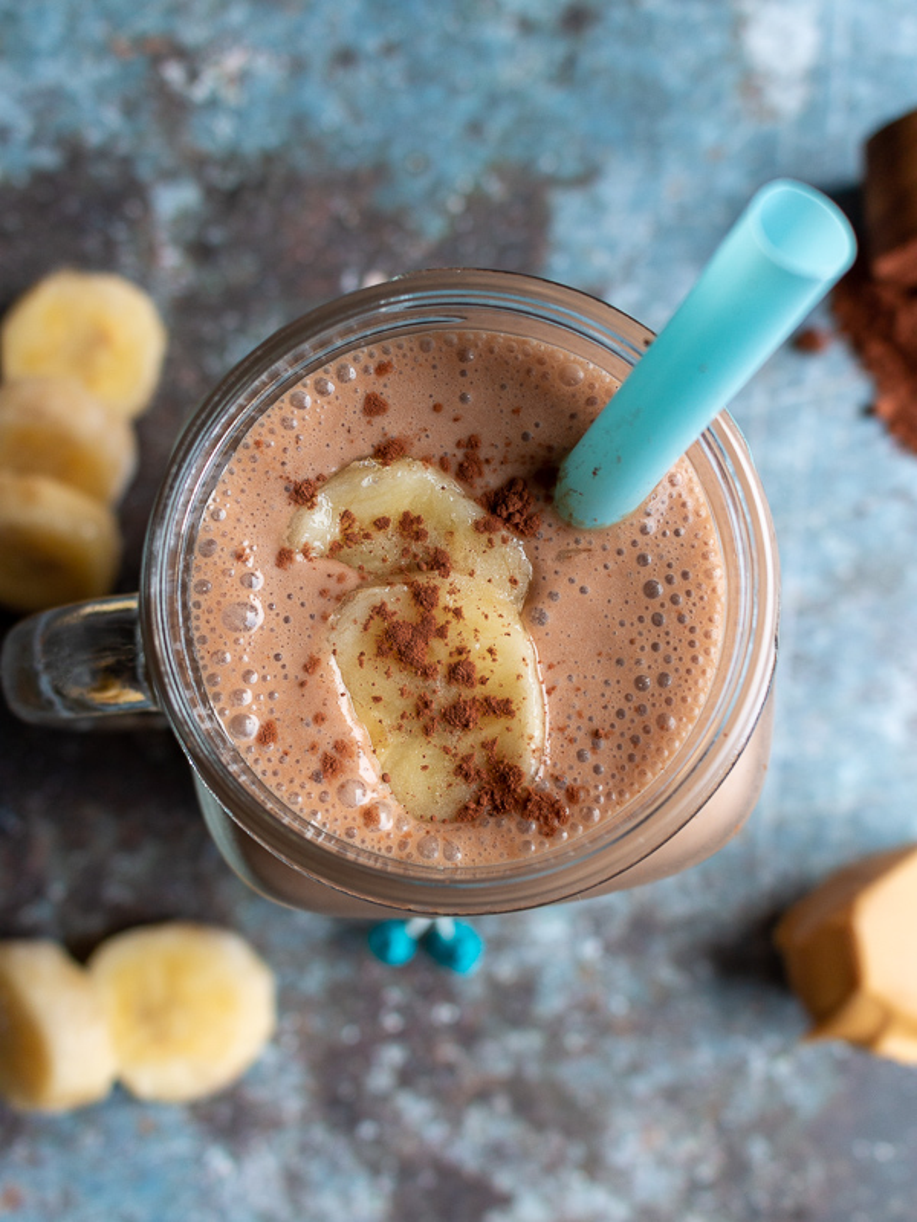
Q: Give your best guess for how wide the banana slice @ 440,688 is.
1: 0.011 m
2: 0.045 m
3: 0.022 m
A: 3
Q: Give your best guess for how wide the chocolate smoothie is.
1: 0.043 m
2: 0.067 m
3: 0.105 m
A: 2
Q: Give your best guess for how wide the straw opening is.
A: 0.010 m
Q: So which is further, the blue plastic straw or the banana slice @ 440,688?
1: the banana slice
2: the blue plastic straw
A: 1
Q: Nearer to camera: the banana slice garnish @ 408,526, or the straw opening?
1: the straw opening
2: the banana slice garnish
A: 1
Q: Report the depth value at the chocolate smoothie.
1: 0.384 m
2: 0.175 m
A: 2
